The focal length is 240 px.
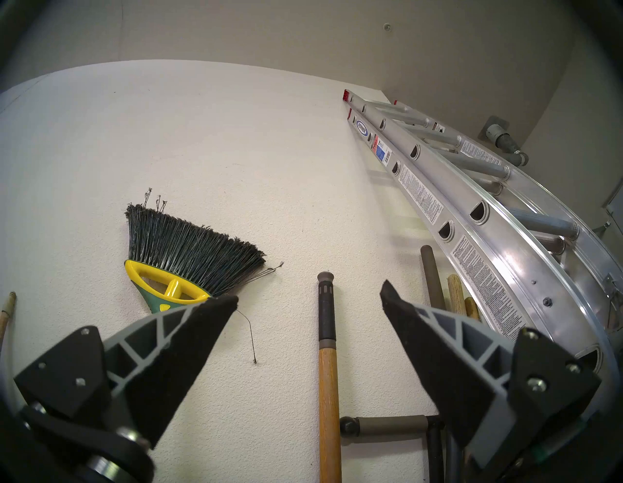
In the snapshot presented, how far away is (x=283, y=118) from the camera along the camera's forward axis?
3.843 feet

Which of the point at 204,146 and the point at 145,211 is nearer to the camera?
the point at 145,211

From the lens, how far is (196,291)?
0.46 metres

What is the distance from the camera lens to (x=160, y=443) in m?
0.32

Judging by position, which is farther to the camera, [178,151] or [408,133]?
[178,151]

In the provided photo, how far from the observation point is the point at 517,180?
63.4 cm

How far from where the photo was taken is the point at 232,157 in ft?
2.87

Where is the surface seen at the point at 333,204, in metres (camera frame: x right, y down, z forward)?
(0.087, -0.112, 0.801)

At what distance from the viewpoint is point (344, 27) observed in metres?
1.53

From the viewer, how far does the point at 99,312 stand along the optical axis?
1.444ft

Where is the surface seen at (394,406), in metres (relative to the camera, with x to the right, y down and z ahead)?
(0.174, 0.342, 0.431)

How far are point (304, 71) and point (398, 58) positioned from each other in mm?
754

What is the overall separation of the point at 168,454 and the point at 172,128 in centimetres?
111.3

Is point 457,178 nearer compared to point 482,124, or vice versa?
point 457,178

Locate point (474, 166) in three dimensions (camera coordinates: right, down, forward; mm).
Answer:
(480, -204, 627)

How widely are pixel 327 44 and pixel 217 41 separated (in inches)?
33.06

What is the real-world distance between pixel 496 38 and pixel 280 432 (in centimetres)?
276.2

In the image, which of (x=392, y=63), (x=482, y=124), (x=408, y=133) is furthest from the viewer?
(x=482, y=124)

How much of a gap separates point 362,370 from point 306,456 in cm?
19.6

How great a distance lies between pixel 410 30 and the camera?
1.51 m

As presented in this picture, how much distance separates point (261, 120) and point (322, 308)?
38.71 inches

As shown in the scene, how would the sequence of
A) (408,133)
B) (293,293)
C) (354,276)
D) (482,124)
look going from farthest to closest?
1. (482,124)
2. (408,133)
3. (354,276)
4. (293,293)

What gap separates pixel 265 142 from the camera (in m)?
0.99
